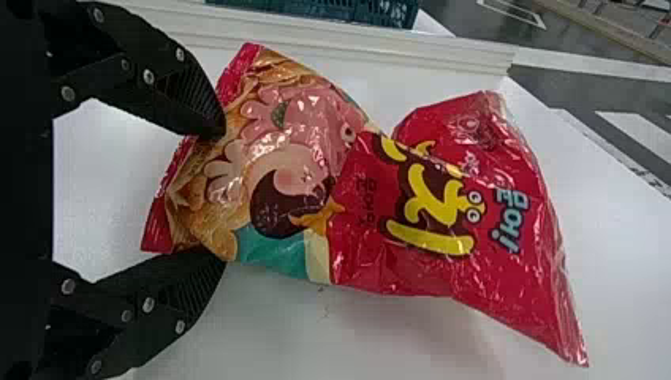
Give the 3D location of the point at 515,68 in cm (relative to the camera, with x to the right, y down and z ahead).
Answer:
(158.7, -109.1, 311.2)

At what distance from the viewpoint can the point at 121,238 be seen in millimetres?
194

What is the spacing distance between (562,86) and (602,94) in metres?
0.413

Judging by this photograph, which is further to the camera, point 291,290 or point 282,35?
point 282,35

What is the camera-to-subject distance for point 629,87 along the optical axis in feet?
11.408

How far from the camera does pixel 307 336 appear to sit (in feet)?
0.565

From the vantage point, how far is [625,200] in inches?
13.13

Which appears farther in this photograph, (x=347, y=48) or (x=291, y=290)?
(x=347, y=48)

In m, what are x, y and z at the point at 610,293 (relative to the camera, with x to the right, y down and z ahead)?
(0.187, 0.073, 0.236)

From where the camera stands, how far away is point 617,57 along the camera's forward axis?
4.457m

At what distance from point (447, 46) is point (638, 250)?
339mm

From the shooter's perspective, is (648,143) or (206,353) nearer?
(206,353)

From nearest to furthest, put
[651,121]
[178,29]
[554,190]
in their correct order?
[554,190] < [178,29] < [651,121]

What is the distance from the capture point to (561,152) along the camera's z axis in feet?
1.250

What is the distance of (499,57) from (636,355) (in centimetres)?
44.2

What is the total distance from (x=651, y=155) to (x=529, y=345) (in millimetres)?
2924

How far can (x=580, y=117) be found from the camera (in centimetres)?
256.3

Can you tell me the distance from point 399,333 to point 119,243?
0.163 meters

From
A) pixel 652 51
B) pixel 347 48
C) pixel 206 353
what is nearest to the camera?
pixel 206 353

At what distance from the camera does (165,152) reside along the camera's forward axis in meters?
0.254

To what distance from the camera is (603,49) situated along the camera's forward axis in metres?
4.603

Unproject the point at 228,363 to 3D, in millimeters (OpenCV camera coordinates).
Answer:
(-51, 79, 155)

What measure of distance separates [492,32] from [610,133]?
2.083m
